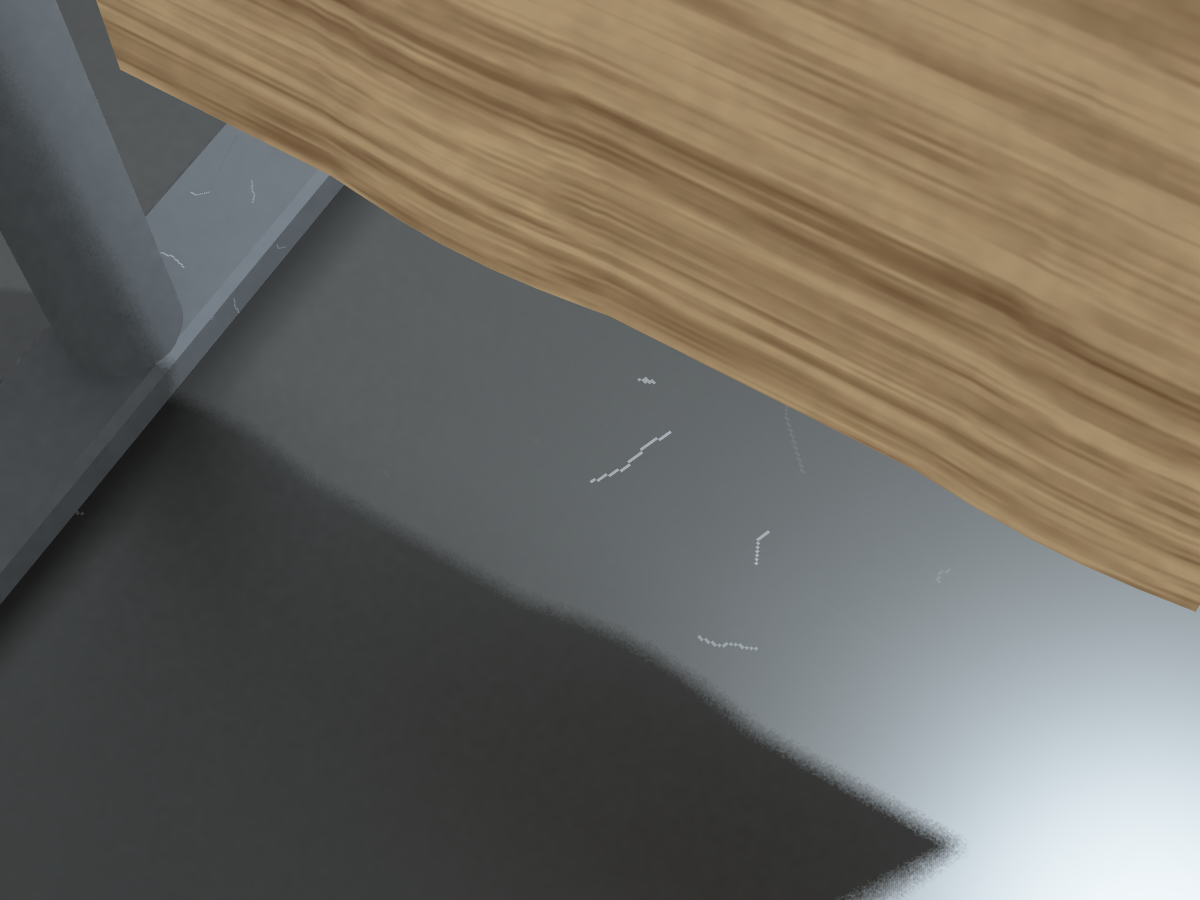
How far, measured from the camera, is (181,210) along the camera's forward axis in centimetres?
43.3

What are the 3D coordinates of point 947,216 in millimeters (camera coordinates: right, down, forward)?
(35, -24, 197)

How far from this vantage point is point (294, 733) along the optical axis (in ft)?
1.26

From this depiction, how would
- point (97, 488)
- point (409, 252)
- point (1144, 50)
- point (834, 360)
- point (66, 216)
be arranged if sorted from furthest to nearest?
point (409, 252), point (97, 488), point (66, 216), point (834, 360), point (1144, 50)

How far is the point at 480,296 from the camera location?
43.3 cm

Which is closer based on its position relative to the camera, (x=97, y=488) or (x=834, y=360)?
(x=834, y=360)

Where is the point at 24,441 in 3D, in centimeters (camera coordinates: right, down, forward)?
(-12.1, -0.2, 40.5)

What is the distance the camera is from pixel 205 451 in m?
0.42

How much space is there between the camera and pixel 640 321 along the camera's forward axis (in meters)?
0.25

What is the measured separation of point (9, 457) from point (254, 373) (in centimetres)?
5.5

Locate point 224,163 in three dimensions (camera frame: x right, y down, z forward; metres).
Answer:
(-0.085, -0.065, 0.439)

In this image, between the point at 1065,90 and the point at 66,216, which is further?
the point at 66,216

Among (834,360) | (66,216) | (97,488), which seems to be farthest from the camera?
(97,488)

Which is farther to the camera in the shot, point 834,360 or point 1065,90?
point 834,360

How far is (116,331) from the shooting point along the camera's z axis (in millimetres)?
398

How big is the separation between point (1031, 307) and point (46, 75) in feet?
0.66

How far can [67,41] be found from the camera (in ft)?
1.11

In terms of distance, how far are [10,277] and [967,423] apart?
282mm

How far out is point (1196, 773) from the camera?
374 millimetres

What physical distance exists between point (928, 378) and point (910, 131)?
1.55 inches

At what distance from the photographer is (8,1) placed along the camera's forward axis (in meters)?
0.32

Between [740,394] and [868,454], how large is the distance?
31 mm

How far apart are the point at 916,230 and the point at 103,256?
21.9cm
